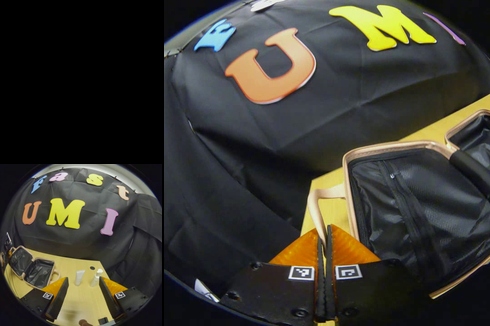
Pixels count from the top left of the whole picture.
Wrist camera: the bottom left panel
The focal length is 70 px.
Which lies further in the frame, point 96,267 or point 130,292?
point 96,267

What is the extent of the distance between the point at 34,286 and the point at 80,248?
622 mm

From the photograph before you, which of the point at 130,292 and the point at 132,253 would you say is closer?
the point at 130,292

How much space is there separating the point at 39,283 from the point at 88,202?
0.903m

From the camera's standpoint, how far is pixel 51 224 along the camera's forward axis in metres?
0.708

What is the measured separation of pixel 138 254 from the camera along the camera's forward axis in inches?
30.01

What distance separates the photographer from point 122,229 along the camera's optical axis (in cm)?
79.6

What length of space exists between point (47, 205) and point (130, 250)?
1242 mm

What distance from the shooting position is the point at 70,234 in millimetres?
754

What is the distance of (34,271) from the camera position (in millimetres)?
461

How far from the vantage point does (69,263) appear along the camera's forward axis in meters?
0.736

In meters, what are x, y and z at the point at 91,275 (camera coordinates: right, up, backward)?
(0.096, -0.314, -0.631)

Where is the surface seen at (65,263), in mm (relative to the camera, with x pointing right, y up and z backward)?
(-158, -214, -723)

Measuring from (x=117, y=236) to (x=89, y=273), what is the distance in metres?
0.583

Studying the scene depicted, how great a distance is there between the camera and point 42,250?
807 millimetres

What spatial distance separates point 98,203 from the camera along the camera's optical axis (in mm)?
650

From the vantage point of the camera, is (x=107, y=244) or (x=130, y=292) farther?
(x=107, y=244)

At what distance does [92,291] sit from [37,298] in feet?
1.710

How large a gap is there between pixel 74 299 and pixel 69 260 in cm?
50.1

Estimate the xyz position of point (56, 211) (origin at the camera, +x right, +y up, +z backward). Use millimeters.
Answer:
(-254, 402, -662)

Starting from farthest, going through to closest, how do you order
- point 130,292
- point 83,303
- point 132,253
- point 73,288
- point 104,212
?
point 132,253, point 104,212, point 73,288, point 83,303, point 130,292

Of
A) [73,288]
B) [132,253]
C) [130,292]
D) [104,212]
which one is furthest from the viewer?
[132,253]

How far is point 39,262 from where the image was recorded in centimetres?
56.7
